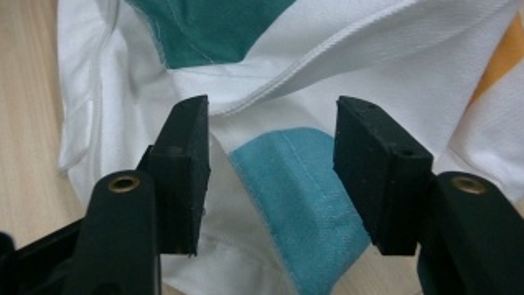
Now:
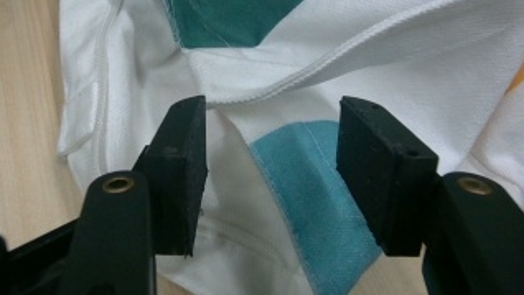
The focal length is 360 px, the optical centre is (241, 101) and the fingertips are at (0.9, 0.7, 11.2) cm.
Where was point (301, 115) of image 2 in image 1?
[279, 124]
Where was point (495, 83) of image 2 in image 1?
[462, 84]
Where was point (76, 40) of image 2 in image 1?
[73, 60]
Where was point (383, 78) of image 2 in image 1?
[357, 84]
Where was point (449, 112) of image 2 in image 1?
[423, 114]
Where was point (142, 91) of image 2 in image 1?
[135, 106]
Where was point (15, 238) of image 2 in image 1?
[22, 241]
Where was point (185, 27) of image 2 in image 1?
[171, 49]
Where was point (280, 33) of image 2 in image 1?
[261, 48]
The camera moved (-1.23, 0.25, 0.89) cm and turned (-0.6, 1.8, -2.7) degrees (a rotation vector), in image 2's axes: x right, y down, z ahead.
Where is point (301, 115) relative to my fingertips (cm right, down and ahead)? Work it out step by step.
Match in image 1: (279, 124)
Lens distortion: small
Without the rotation = (279, 124) rotated by (0.6, -1.8, 2.7) degrees = (267, 122)
Disparity in x = 267 - 301 = -34 px
Pixels from centre = 267 - 241 = 26 px
Depth = (focal length * move right - pixels from centre * move ahead) / disparity = (360 * (-1.23) - 26 * 0.89) / (-34) = (-442.8 - 23.14) / (-34) = -465.94 / (-34) = 13.7 cm
Right of the camera = (x - centre x) * depth / focal length = (301 - 241) * 13.7 / 360 = 2.3 cm
Down from the camera = (y - centre y) * depth / focal length = (115 - 101) * 13.7 / 360 = 0.5 cm
Offset = (right, down, depth) - fingertips = (2.3, 0.5, 13.7) - (0.9, 0.7, 11.2) = (1.4, -0.2, 2.5) cm
Between the fingers? no
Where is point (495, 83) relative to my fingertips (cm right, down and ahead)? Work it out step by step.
Match in image 1: (462, 84)
Lens distortion: small
Without the rotation = (462, 84) rotated by (0.6, -1.8, 2.7) degrees = (447, 91)
Disparity in x = 447 - 495 = -48 px
Pixels from centre = 447 - 241 = 206 px
Depth = (focal length * move right - pixels from centre * move ahead) / disparity = (360 * (-1.23) - 206 * 0.89) / (-48) = (-442.8 - 183.34) / (-48) = -626.14 / (-48) = 13.0 cm
Right of the camera = (x - centre x) * depth / focal length = (495 - 241) * 13.0 / 360 = 9.2 cm
Down from the camera = (y - centre y) * depth / focal length = (83 - 101) * 13.0 / 360 = -0.7 cm
Offset = (right, down, depth) - fingertips = (9.2, -0.7, 13.0) - (0.9, 0.7, 11.2) = (8.3, -1.4, 1.8) cm
Between the fingers? no
